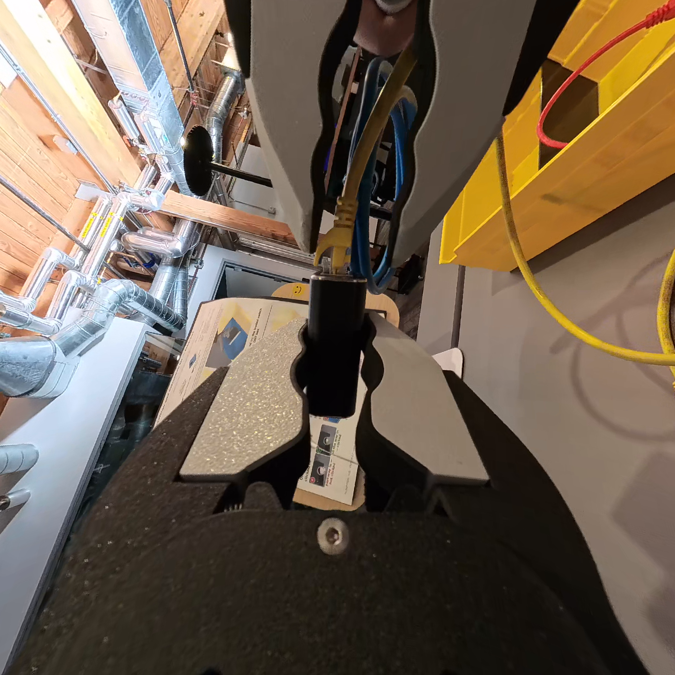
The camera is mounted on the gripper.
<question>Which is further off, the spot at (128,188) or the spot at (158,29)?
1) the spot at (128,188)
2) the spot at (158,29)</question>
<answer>2</answer>
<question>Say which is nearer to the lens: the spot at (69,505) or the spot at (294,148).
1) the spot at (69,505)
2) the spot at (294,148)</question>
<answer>2</answer>
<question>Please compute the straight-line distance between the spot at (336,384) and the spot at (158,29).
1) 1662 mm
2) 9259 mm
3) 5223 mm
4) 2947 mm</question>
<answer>3</answer>
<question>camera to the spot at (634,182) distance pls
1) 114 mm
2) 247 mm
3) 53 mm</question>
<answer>2</answer>
